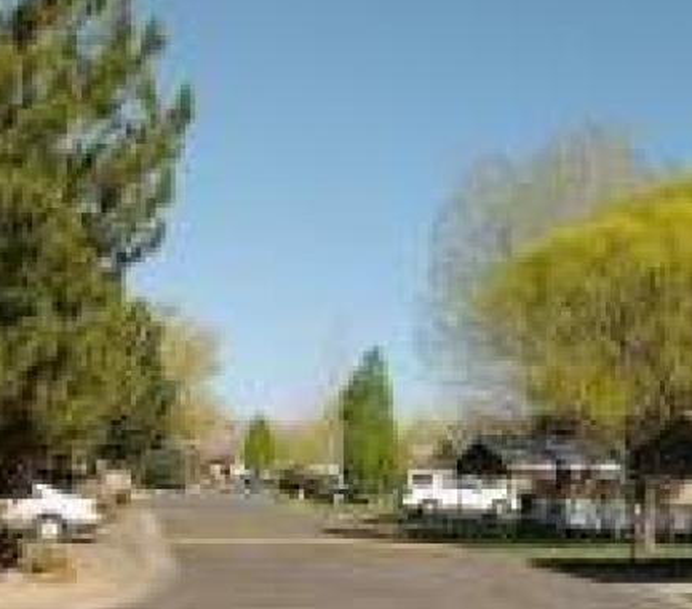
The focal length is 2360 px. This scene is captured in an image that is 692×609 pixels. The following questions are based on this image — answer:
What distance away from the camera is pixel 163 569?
41.4 meters

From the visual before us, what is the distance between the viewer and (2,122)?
29.6 metres

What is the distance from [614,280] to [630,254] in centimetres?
70

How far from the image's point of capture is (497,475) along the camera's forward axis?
70.3 meters

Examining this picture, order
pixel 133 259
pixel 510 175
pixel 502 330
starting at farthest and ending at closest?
pixel 510 175 → pixel 502 330 → pixel 133 259

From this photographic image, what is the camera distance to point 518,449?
70.1 metres

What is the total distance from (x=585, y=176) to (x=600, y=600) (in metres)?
41.5

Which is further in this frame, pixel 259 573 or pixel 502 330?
pixel 502 330

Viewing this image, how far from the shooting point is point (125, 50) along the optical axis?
31.6m

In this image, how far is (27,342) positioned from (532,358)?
2976cm

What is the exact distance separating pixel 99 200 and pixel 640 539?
24997mm

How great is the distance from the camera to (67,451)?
31.6 metres

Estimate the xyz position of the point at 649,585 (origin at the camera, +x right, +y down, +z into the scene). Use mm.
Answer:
(5074, 4701, 39366)

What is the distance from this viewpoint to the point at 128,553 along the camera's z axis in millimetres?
45040

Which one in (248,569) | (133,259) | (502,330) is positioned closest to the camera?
(133,259)

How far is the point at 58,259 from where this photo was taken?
29630 mm

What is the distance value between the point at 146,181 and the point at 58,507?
1772 cm

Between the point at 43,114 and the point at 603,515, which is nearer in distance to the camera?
the point at 43,114

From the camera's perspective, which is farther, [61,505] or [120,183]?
[61,505]

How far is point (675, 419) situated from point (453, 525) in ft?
93.7

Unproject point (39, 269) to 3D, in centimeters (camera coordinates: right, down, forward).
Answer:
(-383, -44, 2954)

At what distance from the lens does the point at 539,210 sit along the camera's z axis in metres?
74.9

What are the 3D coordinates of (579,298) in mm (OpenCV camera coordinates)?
(5483, -150, 55362)
